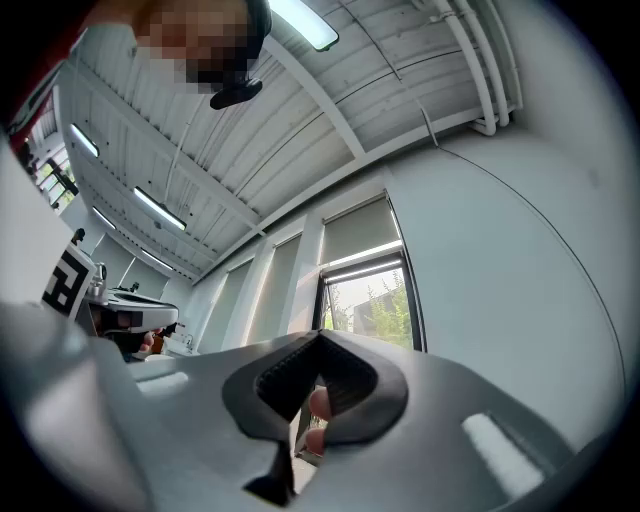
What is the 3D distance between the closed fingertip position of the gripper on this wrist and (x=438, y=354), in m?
0.56

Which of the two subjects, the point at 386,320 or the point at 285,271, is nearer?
the point at 386,320

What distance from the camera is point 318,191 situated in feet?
4.86

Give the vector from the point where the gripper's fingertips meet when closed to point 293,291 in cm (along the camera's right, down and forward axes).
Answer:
(-17.5, 18.3, 93.0)

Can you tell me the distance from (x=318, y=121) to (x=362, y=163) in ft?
1.82

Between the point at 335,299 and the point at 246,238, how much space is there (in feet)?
5.77

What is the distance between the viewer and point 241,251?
258.3cm

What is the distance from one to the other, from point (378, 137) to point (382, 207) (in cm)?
65.0

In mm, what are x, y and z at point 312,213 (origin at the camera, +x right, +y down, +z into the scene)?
(-75, -469, 1563)

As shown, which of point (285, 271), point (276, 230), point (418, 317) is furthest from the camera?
point (276, 230)

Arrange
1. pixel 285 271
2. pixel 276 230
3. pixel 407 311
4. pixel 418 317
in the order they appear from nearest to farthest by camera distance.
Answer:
pixel 418 317 → pixel 407 311 → pixel 285 271 → pixel 276 230

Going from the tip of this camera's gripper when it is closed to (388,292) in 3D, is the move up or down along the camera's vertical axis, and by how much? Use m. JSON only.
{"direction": "down", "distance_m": 0.205}

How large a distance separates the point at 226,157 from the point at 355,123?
4.723 feet

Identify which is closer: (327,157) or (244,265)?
(327,157)

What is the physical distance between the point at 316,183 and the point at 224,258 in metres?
2.65

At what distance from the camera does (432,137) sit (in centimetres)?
88.8

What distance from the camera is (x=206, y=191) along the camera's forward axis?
1602 millimetres

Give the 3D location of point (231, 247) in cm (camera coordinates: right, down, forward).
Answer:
(-161.6, -18.9, 255.2)

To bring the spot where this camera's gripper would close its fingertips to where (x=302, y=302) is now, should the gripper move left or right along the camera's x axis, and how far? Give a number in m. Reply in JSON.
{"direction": "left", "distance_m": 0.114}

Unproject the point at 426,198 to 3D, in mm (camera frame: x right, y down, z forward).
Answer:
(632, -351, 753)

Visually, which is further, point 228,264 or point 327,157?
point 228,264

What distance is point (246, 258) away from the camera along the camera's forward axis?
2519 mm

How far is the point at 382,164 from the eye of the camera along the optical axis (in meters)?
1.23

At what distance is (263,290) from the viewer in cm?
173.7

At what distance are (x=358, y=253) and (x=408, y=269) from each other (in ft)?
1.27

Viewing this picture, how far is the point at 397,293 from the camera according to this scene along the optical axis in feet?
3.31

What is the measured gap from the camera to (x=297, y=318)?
38.09 inches
